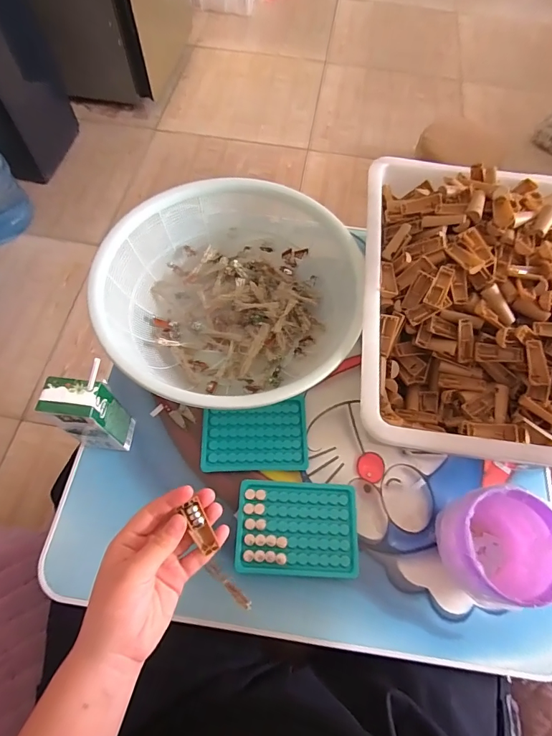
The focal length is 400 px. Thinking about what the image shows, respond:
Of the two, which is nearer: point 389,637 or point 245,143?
point 389,637

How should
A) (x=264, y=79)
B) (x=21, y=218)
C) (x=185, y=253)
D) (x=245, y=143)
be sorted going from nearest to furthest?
1. (x=185, y=253)
2. (x=21, y=218)
3. (x=245, y=143)
4. (x=264, y=79)

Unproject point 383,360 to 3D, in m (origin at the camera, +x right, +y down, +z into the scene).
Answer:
(0.126, -0.009, 0.472)

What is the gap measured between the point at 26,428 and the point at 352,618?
2.991ft

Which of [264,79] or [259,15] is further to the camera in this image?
[259,15]

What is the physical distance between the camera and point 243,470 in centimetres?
49.5

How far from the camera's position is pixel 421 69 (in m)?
1.78

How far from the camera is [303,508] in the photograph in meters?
0.46

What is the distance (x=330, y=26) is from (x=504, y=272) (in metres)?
2.10

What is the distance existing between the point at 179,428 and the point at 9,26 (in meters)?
1.73

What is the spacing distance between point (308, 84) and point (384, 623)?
194.5 cm

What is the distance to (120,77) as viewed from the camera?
152.4 cm

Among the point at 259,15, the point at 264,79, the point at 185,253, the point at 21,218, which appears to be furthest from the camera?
the point at 259,15

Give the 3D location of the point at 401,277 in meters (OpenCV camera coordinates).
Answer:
(0.152, -0.110, 0.490)

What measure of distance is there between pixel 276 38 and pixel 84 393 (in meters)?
2.19

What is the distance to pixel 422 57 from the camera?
180.8 centimetres

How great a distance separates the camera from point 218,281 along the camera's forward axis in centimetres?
57.5

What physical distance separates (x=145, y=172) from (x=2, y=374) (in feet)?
2.90

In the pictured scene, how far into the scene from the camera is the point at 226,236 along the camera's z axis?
602 mm

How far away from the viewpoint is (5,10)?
1.34 metres

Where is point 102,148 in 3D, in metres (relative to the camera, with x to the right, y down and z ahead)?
(-0.653, -0.828, 1.523)

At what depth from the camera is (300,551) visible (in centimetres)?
43.6
